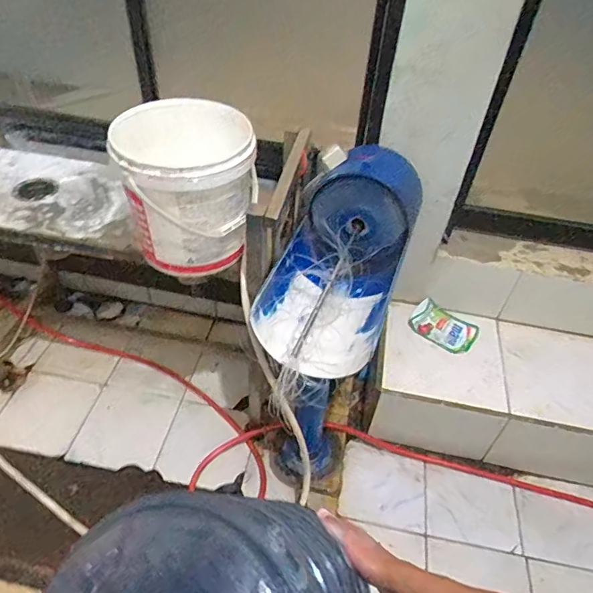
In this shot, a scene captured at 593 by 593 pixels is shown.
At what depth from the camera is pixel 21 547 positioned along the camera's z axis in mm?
1369

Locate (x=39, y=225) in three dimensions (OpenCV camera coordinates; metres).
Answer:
(-0.678, -0.188, 1.246)

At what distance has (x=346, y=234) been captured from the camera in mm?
1321

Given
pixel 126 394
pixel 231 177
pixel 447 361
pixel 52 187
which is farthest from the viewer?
pixel 126 394

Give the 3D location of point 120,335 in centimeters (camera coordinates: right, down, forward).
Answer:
(-69.3, 15.4, 185.2)

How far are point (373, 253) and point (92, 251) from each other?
749 millimetres

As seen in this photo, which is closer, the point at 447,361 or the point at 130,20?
the point at 130,20

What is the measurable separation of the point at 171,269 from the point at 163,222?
143 mm

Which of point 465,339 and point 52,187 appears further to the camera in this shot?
point 465,339

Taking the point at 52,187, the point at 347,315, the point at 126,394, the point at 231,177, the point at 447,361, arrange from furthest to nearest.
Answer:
1. the point at 126,394
2. the point at 447,361
3. the point at 52,187
4. the point at 347,315
5. the point at 231,177

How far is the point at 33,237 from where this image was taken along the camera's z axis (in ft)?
4.090

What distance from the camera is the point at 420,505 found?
59.30 inches

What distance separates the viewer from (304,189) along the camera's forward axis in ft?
4.392

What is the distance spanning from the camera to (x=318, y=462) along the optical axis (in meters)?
1.456

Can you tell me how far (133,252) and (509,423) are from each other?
4.033ft

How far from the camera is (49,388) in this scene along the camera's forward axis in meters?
1.718

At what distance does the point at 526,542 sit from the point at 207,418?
1.090 meters

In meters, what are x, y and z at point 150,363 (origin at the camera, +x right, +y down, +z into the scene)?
(-0.553, 0.253, 1.792)

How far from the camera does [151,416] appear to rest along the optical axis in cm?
169.3

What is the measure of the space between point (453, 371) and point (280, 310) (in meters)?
0.674

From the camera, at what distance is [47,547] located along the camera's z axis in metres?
1.369

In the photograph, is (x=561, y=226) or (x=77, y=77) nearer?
(x=77, y=77)

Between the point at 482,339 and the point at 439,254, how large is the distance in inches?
12.69
